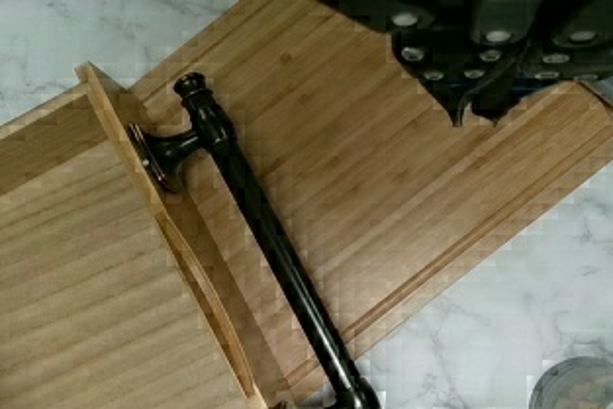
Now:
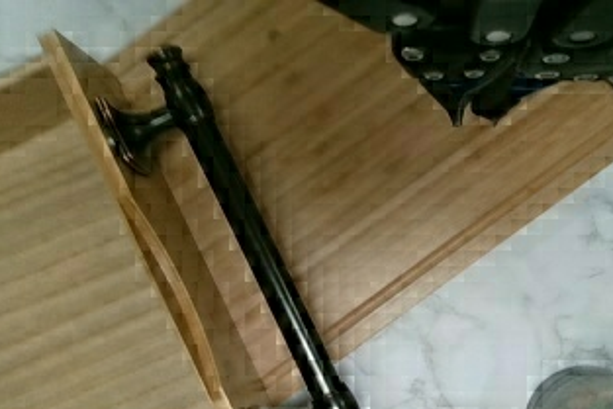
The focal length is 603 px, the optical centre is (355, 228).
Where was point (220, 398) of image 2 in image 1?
[254, 394]
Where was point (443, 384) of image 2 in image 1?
[453, 378]
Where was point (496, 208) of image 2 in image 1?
[497, 213]
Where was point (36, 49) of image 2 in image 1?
[69, 79]
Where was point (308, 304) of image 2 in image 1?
[327, 306]
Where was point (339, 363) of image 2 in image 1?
[356, 361]
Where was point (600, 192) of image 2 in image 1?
[591, 195]
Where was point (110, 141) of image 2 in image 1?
[145, 163]
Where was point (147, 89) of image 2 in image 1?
[171, 112]
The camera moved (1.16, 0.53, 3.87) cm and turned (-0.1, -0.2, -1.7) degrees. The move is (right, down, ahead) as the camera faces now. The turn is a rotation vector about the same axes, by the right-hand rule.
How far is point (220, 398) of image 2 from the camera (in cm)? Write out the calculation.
In image 1: (254, 394)
Lens distortion: small
Without the rotation = (254, 394) rotated by (0.1, 0.2, 1.7) degrees = (251, 390)
Shift in x = 251 - 220 = 31 px
Pixels from centre = 251 - 355 = -104 px
Depth = (focal length · move right - pixels from centre · move ahead) / shift = (603 · 1.16 - (-104) · 3.87) / 31 = (699.48 - (-402.48)) / 31 = 1101.96 / 31 = 35.5 cm
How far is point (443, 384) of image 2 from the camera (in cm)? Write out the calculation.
In image 1: (453, 378)
Lens distortion: small
Without the rotation = (453, 378) rotated by (0.1, 0.2, 1.7) degrees = (451, 380)
Shift in x = 451 - 443 = 8 px, too small to triangulate
Depth by eye ≈ 46.4 cm
